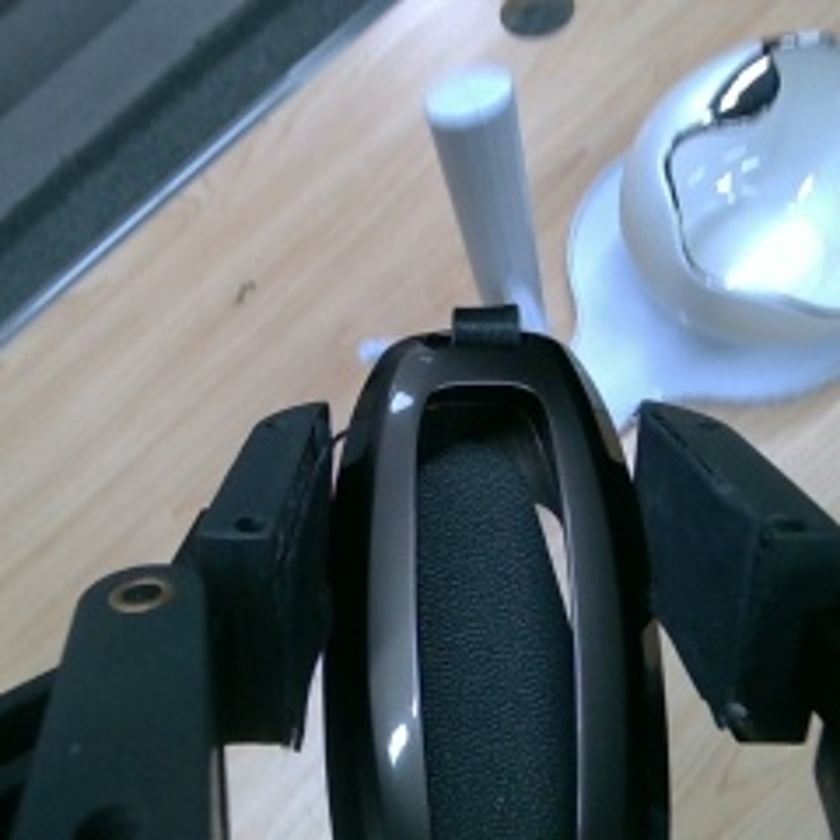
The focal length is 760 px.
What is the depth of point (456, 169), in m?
0.18
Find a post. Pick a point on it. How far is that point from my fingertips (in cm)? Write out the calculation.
Where the fingertips would meet: at (471, 470), depth ~ 11.4 cm
Post: at (488, 173), depth ~ 18.2 cm
Ahead = object depth - fingertip depth = 18.2 - 11.4 = 6.8 cm
Right of the fingertips ~ 1.0 cm
Down from the fingertips ~ -6.7 cm
Straight-line distance = sqrt(ahead**2 + right**2 + down**2) = sqrt(6.8**2 + 1.0**2 + (-6.7)**2) = 9.6 cm
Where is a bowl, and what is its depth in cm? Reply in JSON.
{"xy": [799, 194], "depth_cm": 39.0}
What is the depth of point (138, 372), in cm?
47.4
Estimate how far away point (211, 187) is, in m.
0.51
